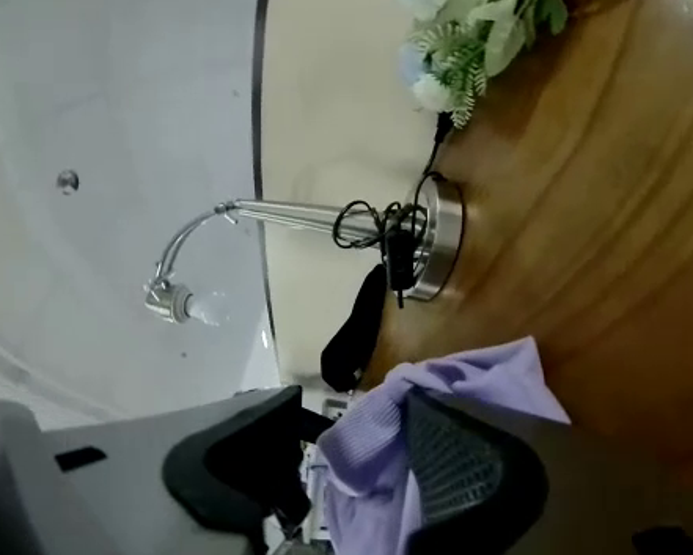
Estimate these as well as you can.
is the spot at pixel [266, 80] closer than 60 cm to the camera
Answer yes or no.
yes
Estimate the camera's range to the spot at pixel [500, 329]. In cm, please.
~13.6 cm
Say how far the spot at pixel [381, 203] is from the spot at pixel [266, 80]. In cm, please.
~24.2 cm
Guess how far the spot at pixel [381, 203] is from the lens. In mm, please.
~366 mm
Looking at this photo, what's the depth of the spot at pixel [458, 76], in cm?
~15.2 cm
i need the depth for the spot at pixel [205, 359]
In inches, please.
~154.2 in
